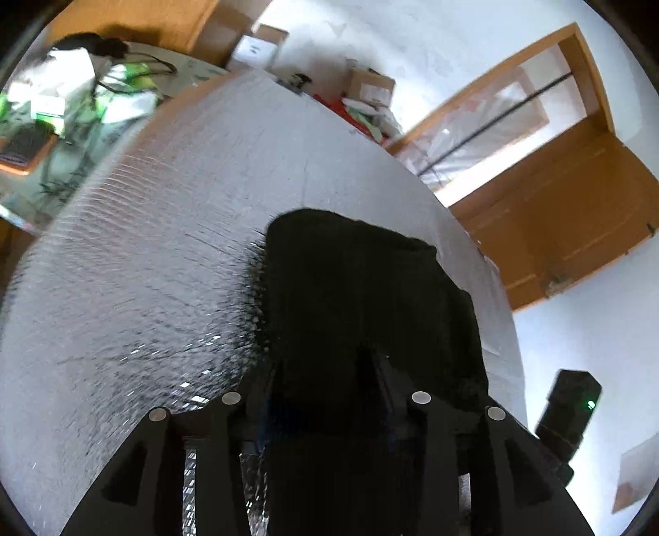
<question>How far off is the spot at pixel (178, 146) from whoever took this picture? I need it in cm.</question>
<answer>15.6</answer>
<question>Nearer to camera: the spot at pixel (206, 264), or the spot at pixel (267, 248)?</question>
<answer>spot at pixel (206, 264)</answer>
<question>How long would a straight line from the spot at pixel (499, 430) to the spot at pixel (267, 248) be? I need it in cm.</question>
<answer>16.9</answer>
